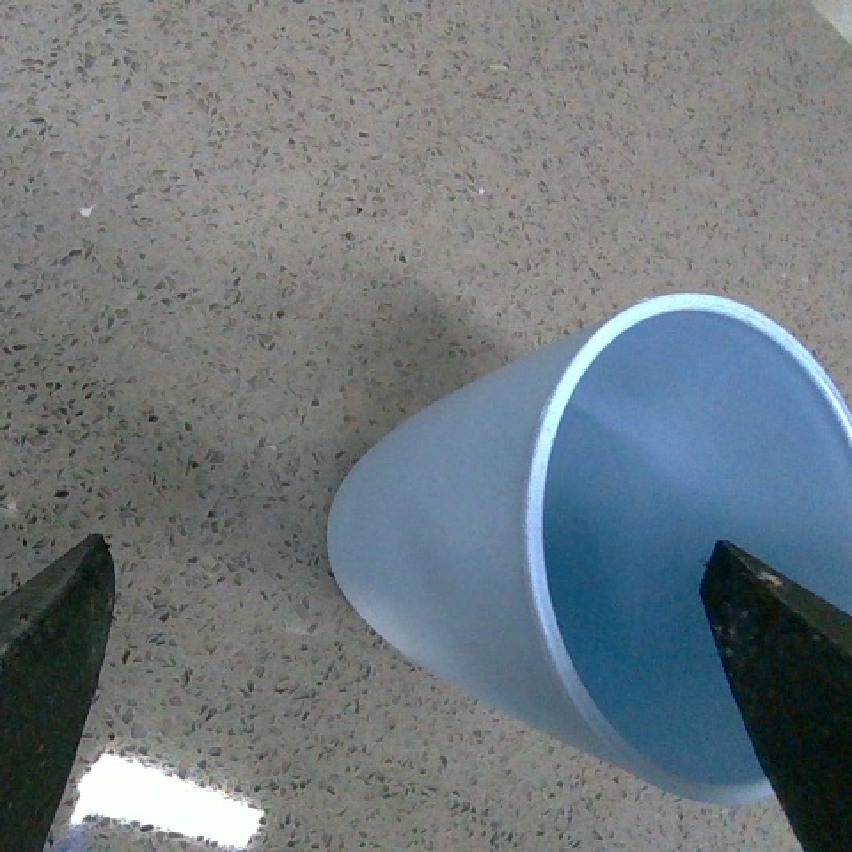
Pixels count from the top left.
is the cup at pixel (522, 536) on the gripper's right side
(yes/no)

yes

